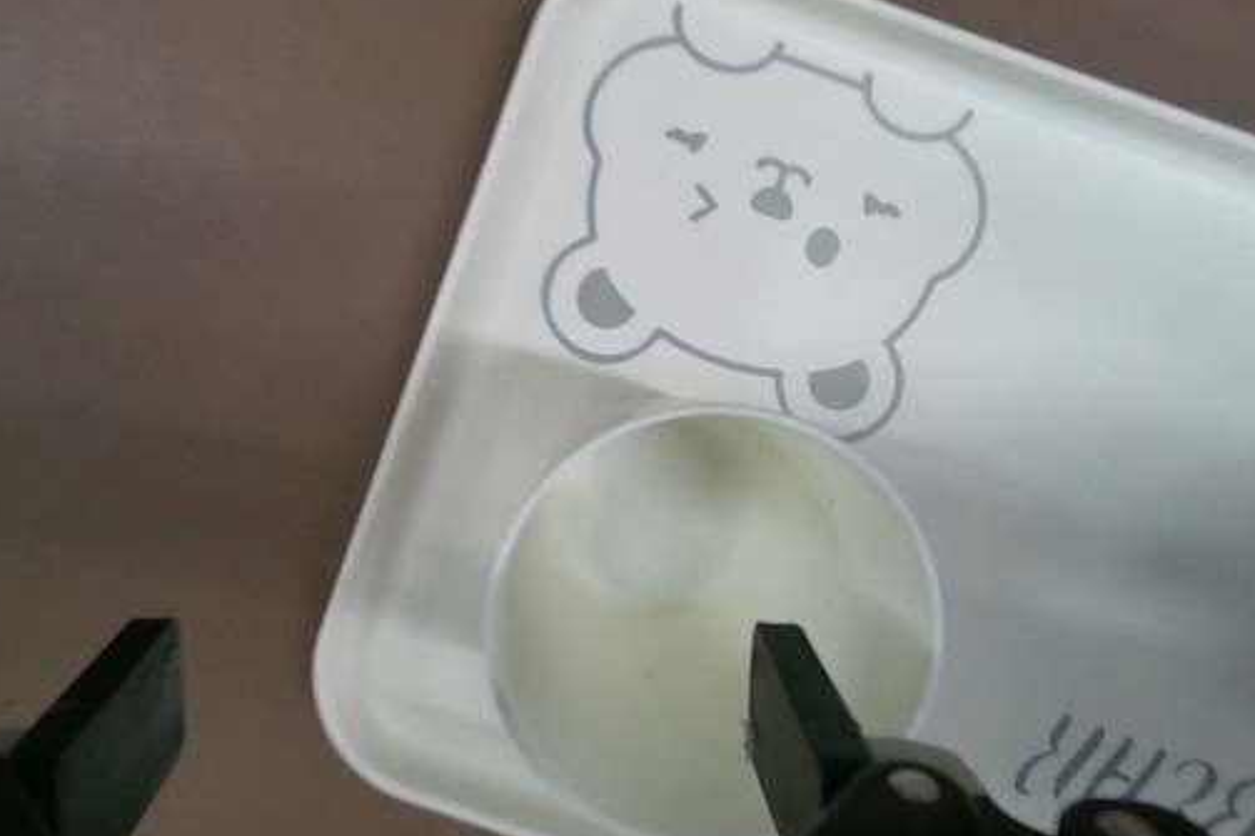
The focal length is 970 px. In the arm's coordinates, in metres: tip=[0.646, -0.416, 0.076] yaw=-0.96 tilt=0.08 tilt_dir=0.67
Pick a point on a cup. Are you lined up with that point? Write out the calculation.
Cup: pixel (694, 525)
Going straight down, the gripper lands at: (474, 630)
Gap right in the image ≈ 0.052 m
Gap up in the image ≈ 0.008 m
Image right, in the arm's axes = (cos(yaw), sin(yaw)) = (cos(-0.96), sin(-0.96)) = (0.574, -0.819)
Image up, in the arm's axes = (-sin(yaw), cos(yaw)) = (0.819, 0.574)
Move = gap right × image right + gap up × image up = 0.052 × (0.574, -0.819) + 0.008 × (0.819, 0.574) = (0.036, -0.038) m
Target = tip + move = (0.646, -0.416) + (0.036, -0.038) = (0.682, -0.454) m
Length of the move = √(0.036² + (-0.038)²) = 0.052 m
Lined up (within 0.02 m)? 0.052 ≥ 0.02, so no
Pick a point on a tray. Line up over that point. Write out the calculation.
Tray: pixel (1031, 285)
Going straight down, the gripper lands at: (474, 630)
Gap right in the image ≈ 0.137 m
Gap up in the image ≈ 0.065 m
Image right, in the arm's axes = (cos(yaw), sin(yaw)) = (cos(-0.96), sin(-0.96)) = (0.574, -0.819)
Image up, in the arm's axes = (-sin(yaw), cos(yaw)) = (0.819, 0.574)
Move = gap right × image right + gap up × image up = 0.137 × (0.574, -0.819) + 0.065 × (0.819, 0.574) = (0.132, -0.075) m
Target = tip + move = (0.646, -0.416) + (0.132, -0.075) = (0.778, -0.491) m
Length of the move = √(0.132² + (-0.075)²) = 0.152 m
Already lined up (within 0.02 m)? 0.152 ≥ 0.02, so no
